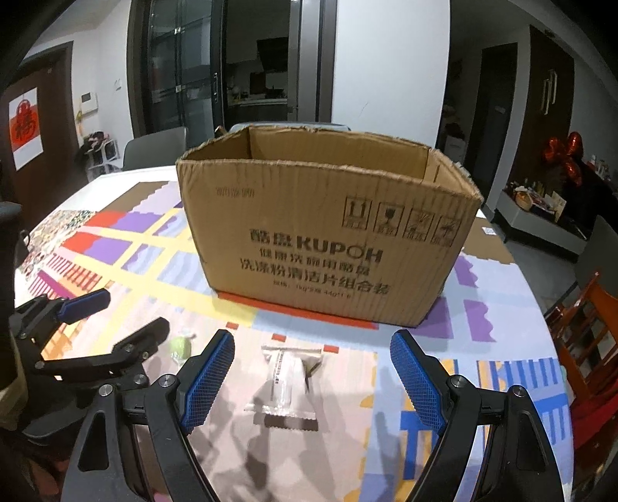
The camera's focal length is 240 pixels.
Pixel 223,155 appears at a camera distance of 22 cm.
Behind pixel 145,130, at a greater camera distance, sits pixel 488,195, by 68 cm.
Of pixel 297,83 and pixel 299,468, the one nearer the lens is pixel 299,468.
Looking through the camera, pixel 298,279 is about 21 cm away.
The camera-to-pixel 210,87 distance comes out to 115 cm.
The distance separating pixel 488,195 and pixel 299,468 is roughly 289 cm.
